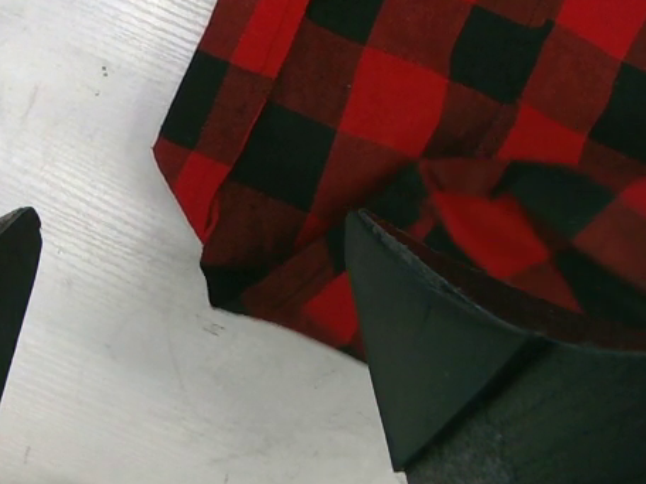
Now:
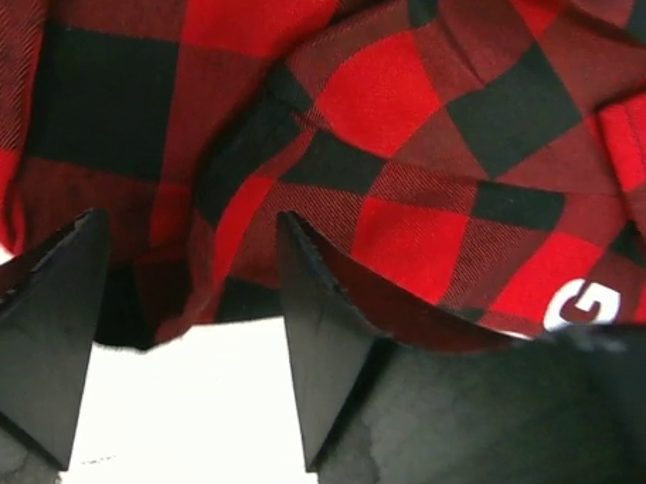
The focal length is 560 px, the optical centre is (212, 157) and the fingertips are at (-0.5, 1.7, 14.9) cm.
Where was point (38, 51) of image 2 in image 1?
[260, 110]
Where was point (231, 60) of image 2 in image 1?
[367, 146]
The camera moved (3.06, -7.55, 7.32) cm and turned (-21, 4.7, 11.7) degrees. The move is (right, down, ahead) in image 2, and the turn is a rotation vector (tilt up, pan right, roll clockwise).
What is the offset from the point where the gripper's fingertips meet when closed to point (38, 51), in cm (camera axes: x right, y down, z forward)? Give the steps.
In image 1: (260, 110)
Lens distortion: small
Corrected for the turn = (260, 110) rotated by (21, -4.7, -11.7) degrees = (182, -117)
Shift in y = -117 - 51 = -168 px
Pixels from centre = -117 - 157 = -274 px
Depth = (focal length * move down - pixels from centre * move ahead) / shift = (560 * (-7.55) - (-274) * 7.32) / (-168) = (-4228 - (-2005.68)) / (-168) = -2222.32 / (-168) = 13.2 cm
Right of the camera = (x - centre x) * depth / focal length = (38 - 212) * 13.2 / 560 = -4.1 cm
Down from the camera = (y - centre y) * depth / focal length = (51 - 157) * 13.2 / 560 = -2.5 cm
From the fingertips = (right, down, depth) - fingertips = (-4.1, -2.5, 13.2) - (-0.5, 1.7, 14.9) = (-3.6, -4.2, -1.7) cm
Would the fingertips close on that exact spot? no
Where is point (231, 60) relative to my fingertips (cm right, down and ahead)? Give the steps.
In image 1: (367, 146)
Lens distortion: small
Corrected for the turn = (367, 146) rotated by (21, -4.7, -11.7) degrees = (302, -97)
Shift in y = -97 - 60 = -157 px
Pixels from centre = -97 - 157 = -254 px
Depth = (focal length * move down - pixels from centre * move ahead) / shift = (560 * (-7.55) - (-254) * 7.32) / (-157) = (-4228 - (-1859.28)) / (-157) = -2368.72 / (-157) = 15.1 cm
Right of the camera = (x - centre x) * depth / focal length = (231 - 212) * 15.1 / 560 = 0.5 cm
Down from the camera = (y - centre y) * depth / focal length = (60 - 157) * 15.1 / 560 = -2.6 cm
From the fingertips = (right, down, depth) - fingertips = (0.5, -2.6, 15.1) - (-0.5, 1.7, 14.9) = (1.0, -4.3, 0.2) cm
Would the fingertips close on that exact spot? no
